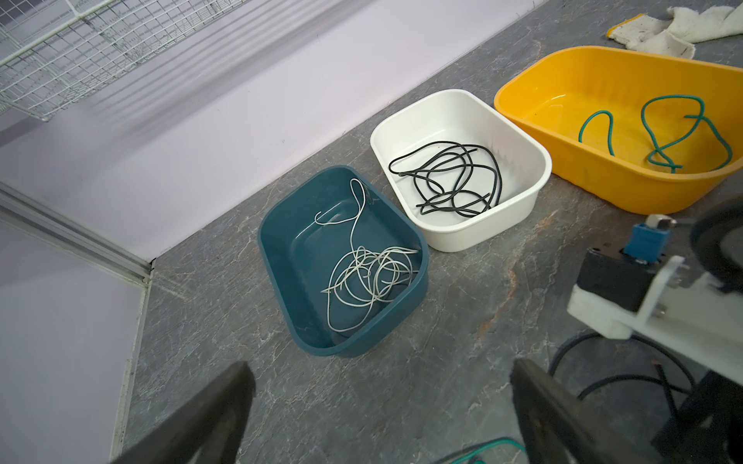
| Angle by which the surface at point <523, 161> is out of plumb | 7 degrees |
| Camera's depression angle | 48 degrees |
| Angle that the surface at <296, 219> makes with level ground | 77 degrees |
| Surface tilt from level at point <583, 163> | 79 degrees |
